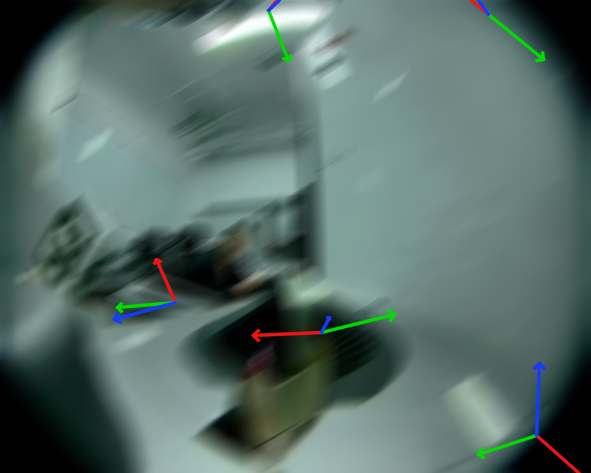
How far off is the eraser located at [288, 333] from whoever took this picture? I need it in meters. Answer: 0.088 m
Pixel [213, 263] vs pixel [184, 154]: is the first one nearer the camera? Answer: yes
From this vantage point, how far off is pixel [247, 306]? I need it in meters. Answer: 0.085 m
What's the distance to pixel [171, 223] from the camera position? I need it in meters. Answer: 1.830 m
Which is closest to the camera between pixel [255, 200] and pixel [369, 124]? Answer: pixel [369, 124]
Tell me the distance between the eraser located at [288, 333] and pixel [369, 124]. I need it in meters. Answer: 0.206 m
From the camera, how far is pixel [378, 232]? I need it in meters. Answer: 0.115 m
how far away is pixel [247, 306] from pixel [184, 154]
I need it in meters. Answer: 3.080 m
